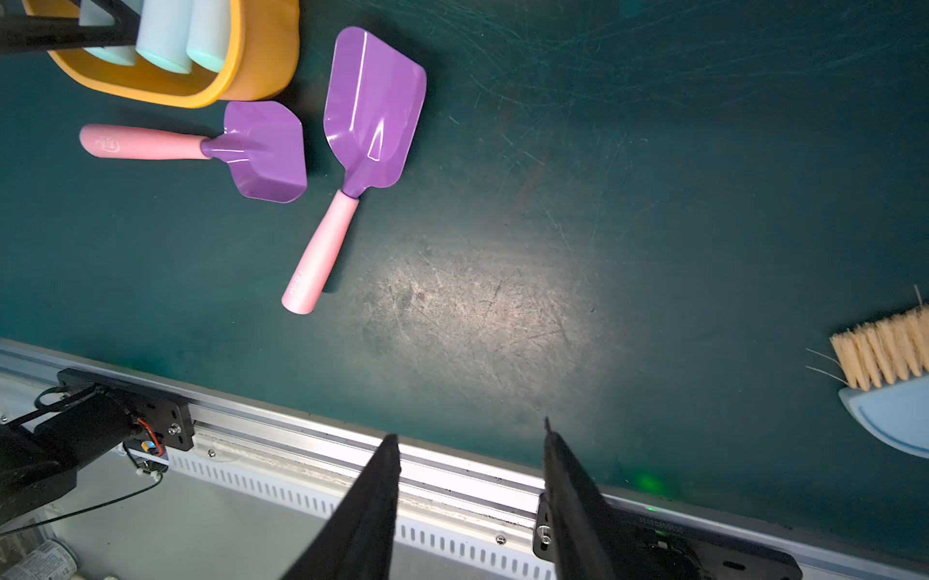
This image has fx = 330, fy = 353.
[request] what's the in-plane offset to the purple shovel located at <375, 97> from the tool tip's line
[reply] Left by 6.3 centimetres; up by 8.9 centimetres.
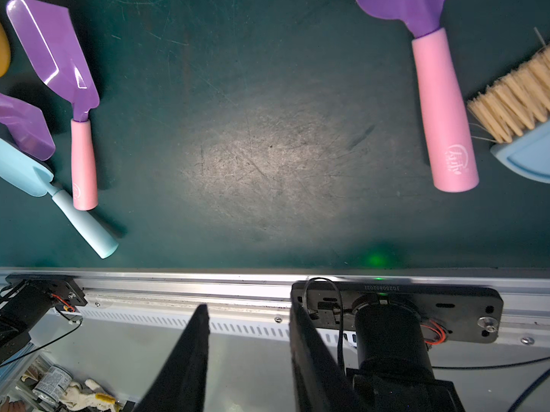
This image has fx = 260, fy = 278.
[request] what's the in-plane offset to the purple shovel located at <40, 21> from the tool tip's line
[reply] Left by 17.7 centimetres; up by 10.3 centimetres.
